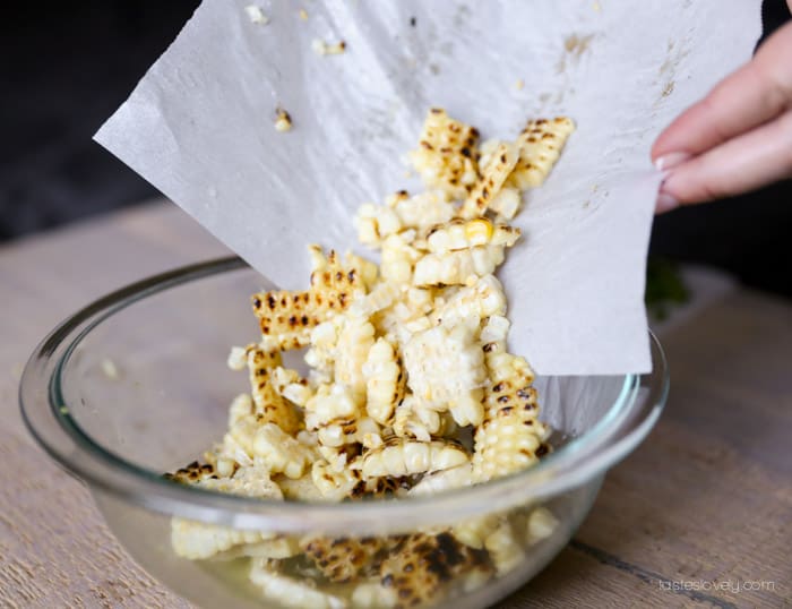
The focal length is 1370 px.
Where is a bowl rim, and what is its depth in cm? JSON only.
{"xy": [309, 514], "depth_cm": 50.3}
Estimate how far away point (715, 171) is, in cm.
68.7
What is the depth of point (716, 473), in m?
0.723
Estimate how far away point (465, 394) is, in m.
0.607
